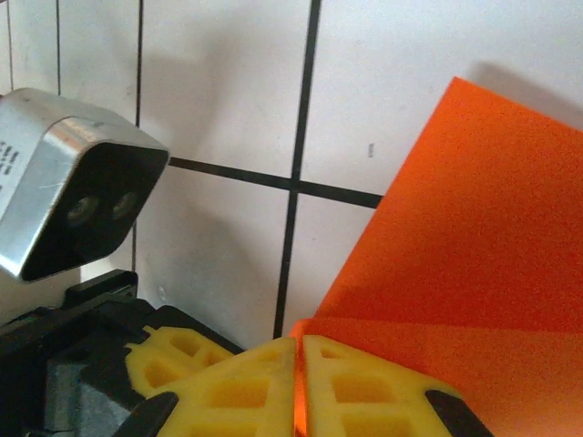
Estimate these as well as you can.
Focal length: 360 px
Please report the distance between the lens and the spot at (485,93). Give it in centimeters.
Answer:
7.0 cm from the camera.
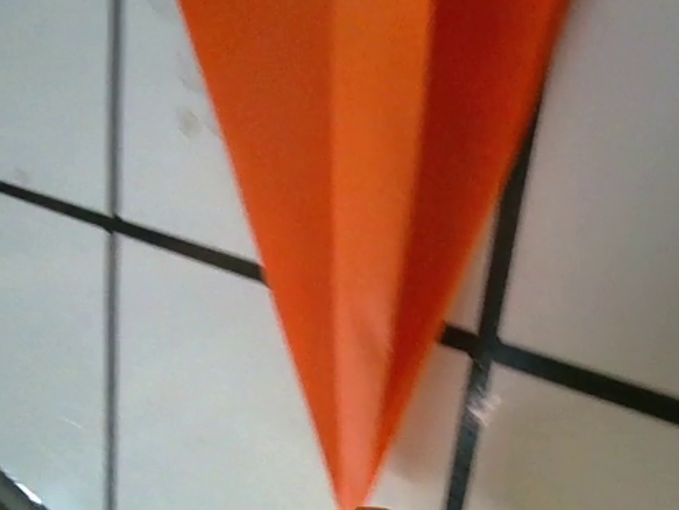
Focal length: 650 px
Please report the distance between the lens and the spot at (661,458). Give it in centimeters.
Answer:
8.5 cm from the camera.
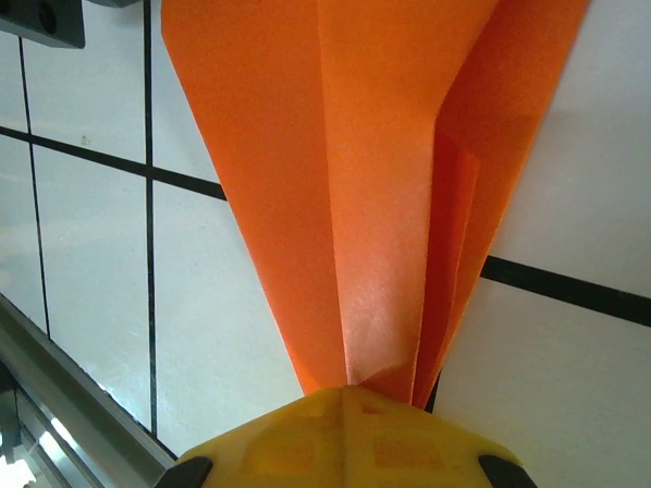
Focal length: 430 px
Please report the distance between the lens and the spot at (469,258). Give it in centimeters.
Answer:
7.0 cm from the camera.
